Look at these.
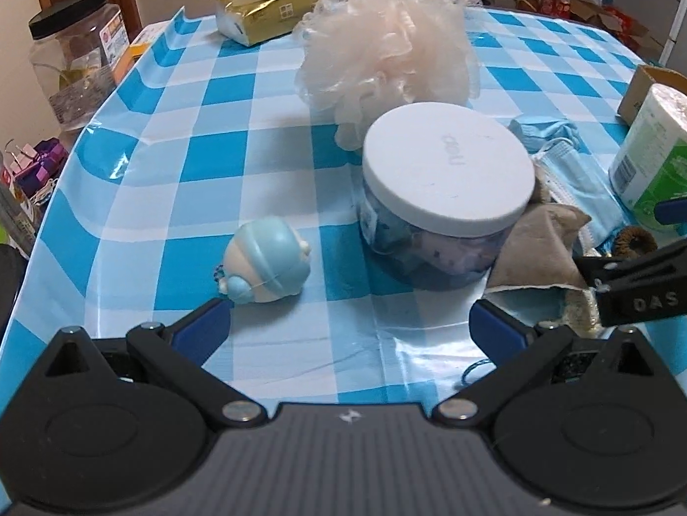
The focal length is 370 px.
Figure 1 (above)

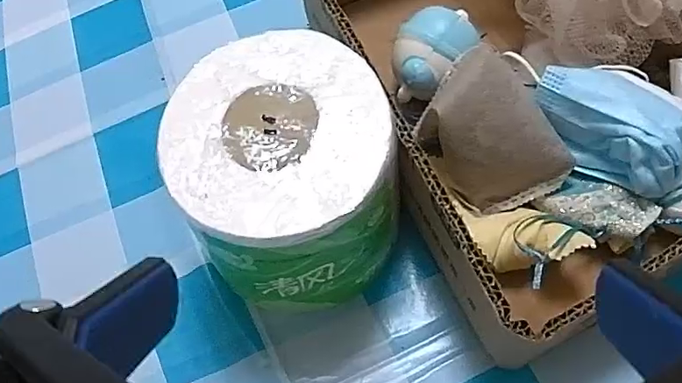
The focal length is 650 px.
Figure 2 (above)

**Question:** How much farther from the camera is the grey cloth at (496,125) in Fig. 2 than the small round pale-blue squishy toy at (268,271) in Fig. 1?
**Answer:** 119 mm

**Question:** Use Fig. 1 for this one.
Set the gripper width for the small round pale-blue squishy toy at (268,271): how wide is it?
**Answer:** 48 mm

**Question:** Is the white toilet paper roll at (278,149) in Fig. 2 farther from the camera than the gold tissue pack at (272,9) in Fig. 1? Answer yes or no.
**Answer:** no

